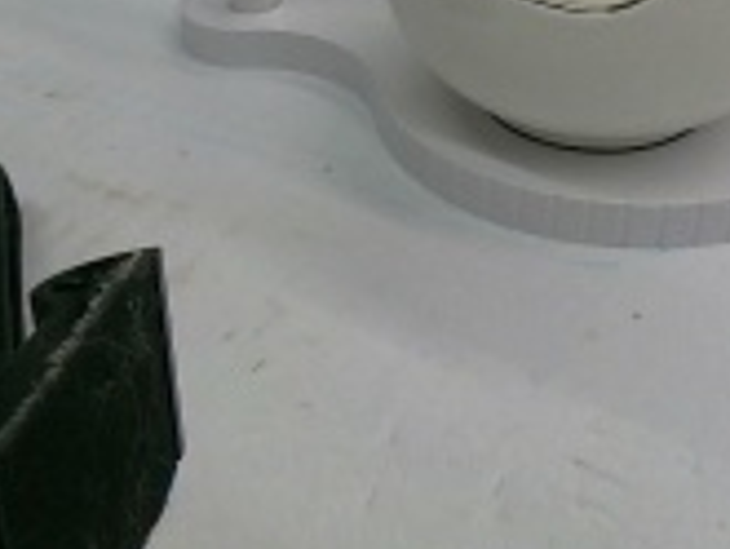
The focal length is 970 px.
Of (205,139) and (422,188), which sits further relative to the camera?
(205,139)

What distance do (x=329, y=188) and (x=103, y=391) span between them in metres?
0.21

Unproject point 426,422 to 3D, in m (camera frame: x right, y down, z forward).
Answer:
(0.015, 0.035, 0.226)

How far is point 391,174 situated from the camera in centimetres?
30.9

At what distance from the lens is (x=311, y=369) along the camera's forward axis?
0.799 ft

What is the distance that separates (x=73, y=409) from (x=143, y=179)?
0.24m

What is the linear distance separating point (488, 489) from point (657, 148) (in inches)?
5.07

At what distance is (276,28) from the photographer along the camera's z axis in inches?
14.26

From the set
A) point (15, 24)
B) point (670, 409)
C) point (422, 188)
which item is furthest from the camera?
point (15, 24)

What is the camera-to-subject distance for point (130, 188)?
0.31m

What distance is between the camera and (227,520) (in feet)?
0.69

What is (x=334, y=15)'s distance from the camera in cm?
36.7

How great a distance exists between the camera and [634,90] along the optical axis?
24.9 centimetres

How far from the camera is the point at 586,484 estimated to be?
8.22 inches

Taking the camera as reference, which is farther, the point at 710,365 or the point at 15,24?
the point at 15,24

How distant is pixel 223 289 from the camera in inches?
10.66

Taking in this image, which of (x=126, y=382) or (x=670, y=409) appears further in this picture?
(x=670, y=409)

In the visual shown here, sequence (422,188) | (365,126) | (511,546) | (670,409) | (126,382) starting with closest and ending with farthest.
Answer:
1. (126,382)
2. (511,546)
3. (670,409)
4. (422,188)
5. (365,126)

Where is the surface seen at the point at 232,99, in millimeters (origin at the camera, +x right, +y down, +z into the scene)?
(-46, -61, 351)

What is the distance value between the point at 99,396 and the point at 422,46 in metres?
0.20

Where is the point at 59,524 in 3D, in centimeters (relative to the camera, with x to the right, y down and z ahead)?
(-2.6, 2.2, 8.2)

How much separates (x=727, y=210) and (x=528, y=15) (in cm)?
8.0

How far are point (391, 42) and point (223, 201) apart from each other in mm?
91
